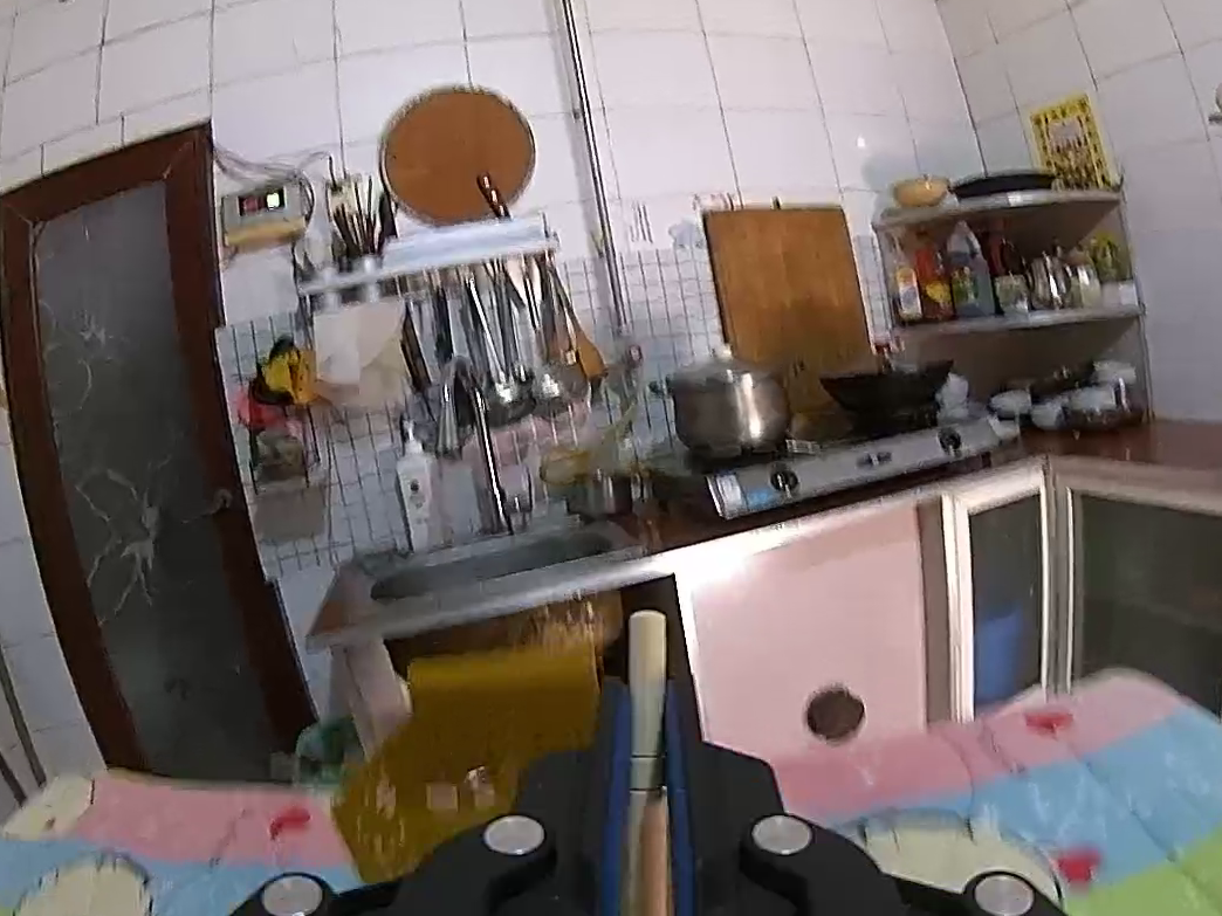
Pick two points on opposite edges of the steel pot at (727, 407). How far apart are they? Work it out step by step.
Physical size ~ 23.3 cm
Opposite edges: (674, 414), (786, 390)
Size in pixels = sqrt((786 - 674)**2 + (414 - 390)**2) = 115 px
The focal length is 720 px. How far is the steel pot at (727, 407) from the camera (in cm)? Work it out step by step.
Depth = focal length * physical size / size in pixels = 720 * 23.3 / 115 = 145.9 cm
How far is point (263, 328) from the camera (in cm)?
146.8
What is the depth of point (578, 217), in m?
1.654
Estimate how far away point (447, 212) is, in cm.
154.7
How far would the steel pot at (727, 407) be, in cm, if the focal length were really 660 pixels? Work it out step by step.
Depth = focal length * physical size / size in pixels = 660 * 23.3 / 115 = 133.7 cm
